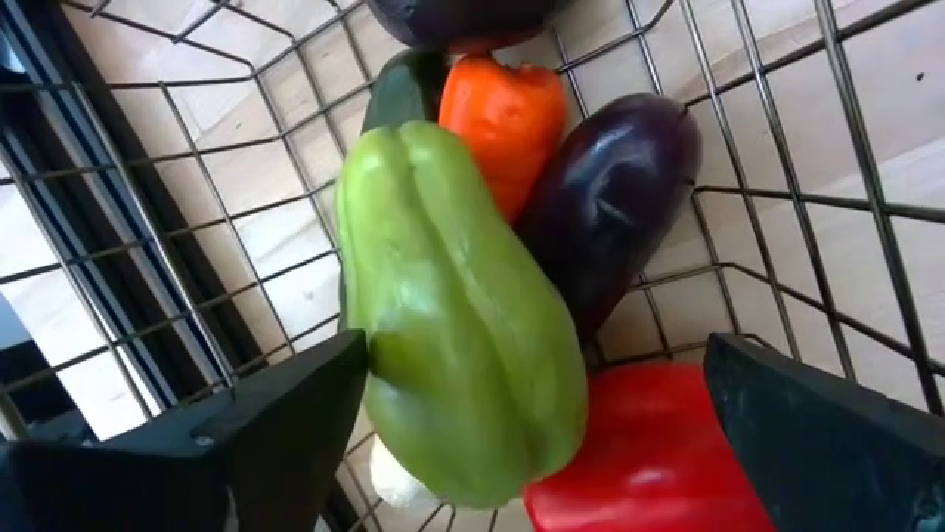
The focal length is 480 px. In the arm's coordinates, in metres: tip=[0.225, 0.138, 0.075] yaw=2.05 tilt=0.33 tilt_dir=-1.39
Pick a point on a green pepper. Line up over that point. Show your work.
Green pepper: at (459, 316)
Going straight down, the gripper lands at: (520, 354)
Error right in the picture ≈ -0.013 m
Error up in the picture ≈ 0.009 m
Picture right, in the arm's axes = (cos(yaw), sin(yaw)) = (cos(2.05), sin(2.05)) = (-0.461, 0.887)
Picture up, in the arm's axes = (-sin(yaw), cos(yaw)) = (-0.887, -0.461)
Move = error right * picture right + error up * picture up = -0.013 * (-0.461, 0.887) + 0.009 * (-0.887, -0.461) = (-0.002, -0.016) m
New position = tip + move = (0.225, 0.138) + (-0.002, -0.016) = (0.223, 0.122) m
Distance to move = sqrt((-0.002)^2 + (-0.016)^2) = 0.016 m
Lined up already (within 0.02 m)? 0.016 < 0.02, so yes
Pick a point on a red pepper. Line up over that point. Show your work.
Red pepper: at (650, 449)
Going straight down, the gripper lands at: (520, 354)
Error right in the picture ≈ 0.033 m
Error up in the picture ≈ -0.044 m
Picture right, in the arm's axes = (cos(yaw), sin(yaw)) = (cos(2.05), sin(2.05)) = (-0.461, 0.887)
Picture up, in the arm's axes = (-sin(yaw), cos(yaw)) = (-0.887, -0.461)
Move = error right * picture right + error up * picture up = 0.033 * (-0.461, 0.887) + (-0.044) * (-0.887, -0.461) = (0.024, 0.050) m
New position = tip + move = (0.225, 0.138) + (0.024, 0.050) = (0.249, 0.188) m
Distance to move = sqrt(0.024^2 + 0.050^2) = 0.055 m
Lined up already (within 0.02 m)? 0.055 >= 0.02, so no
